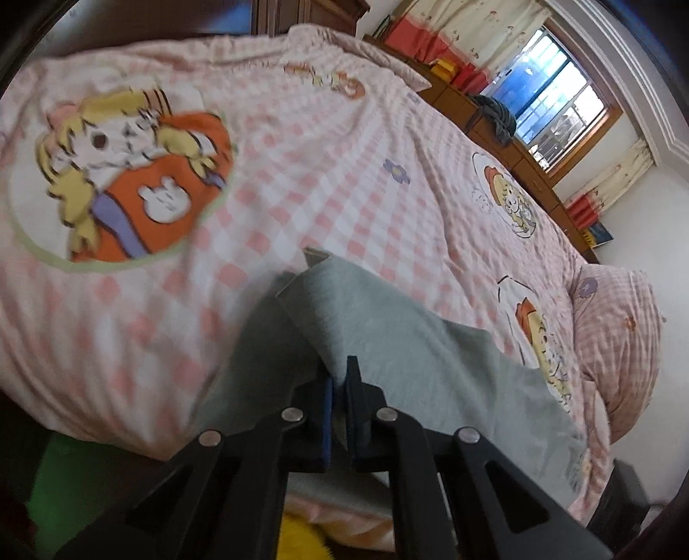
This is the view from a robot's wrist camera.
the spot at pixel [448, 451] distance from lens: 0.062 m
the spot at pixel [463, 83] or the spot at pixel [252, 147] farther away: The spot at pixel [463, 83]
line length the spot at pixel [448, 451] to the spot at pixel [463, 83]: 2.663 m
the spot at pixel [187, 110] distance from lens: 0.210 m
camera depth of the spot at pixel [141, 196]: 0.149 m
